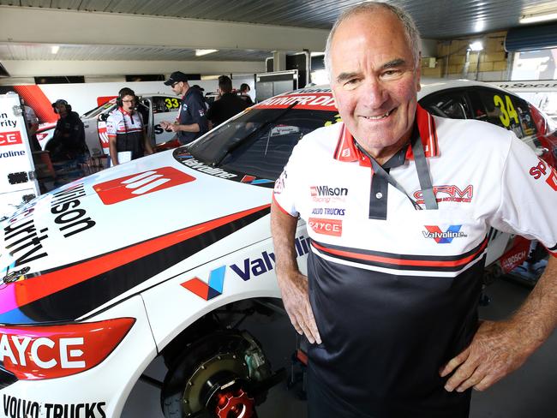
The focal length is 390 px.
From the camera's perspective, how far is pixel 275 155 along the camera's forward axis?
2.02 m

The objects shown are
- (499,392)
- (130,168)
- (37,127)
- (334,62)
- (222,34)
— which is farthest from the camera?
(222,34)

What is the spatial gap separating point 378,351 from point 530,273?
8.42 ft

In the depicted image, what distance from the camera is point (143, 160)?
2486 mm

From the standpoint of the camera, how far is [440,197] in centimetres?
83

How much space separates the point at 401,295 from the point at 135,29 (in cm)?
883

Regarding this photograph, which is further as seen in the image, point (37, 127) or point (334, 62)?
point (37, 127)

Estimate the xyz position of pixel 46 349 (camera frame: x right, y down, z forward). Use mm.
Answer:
(-662, 400, 1104)

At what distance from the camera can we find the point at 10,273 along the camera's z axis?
1305 mm

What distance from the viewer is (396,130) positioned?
2.81 ft

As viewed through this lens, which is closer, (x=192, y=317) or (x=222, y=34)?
(x=192, y=317)

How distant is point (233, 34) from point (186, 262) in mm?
9226

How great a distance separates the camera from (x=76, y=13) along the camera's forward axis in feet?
23.9

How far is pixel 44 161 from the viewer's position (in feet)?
16.9

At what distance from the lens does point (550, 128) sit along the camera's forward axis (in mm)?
2859

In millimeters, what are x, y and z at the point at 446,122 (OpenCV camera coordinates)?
(401, -207, 920)

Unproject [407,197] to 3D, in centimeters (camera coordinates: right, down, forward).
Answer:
(28, -3, 85)

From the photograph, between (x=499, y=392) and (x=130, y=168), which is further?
(x=130, y=168)

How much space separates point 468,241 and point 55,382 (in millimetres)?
1171

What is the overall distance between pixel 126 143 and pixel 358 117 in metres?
4.94

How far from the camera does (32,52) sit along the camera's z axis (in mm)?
13453

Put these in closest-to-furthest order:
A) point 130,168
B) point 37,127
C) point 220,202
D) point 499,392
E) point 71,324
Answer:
point 71,324
point 220,202
point 499,392
point 130,168
point 37,127

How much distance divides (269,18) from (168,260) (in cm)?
905
